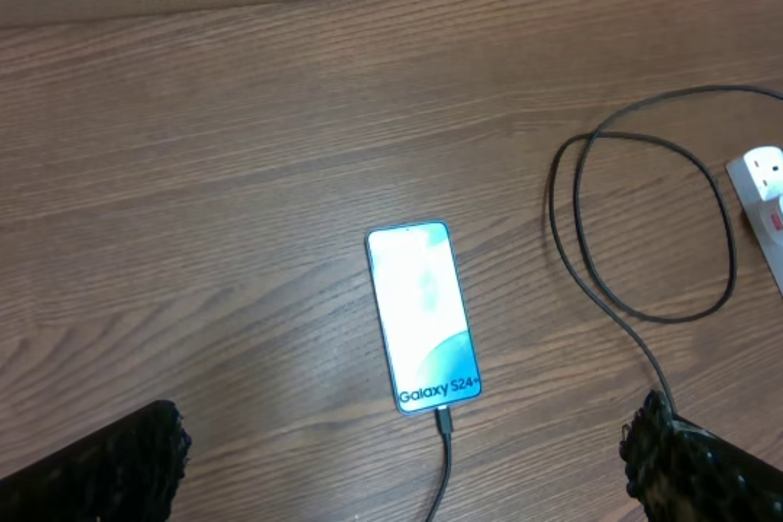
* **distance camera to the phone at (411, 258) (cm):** 41
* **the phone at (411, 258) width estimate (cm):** 7
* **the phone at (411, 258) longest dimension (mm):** 158
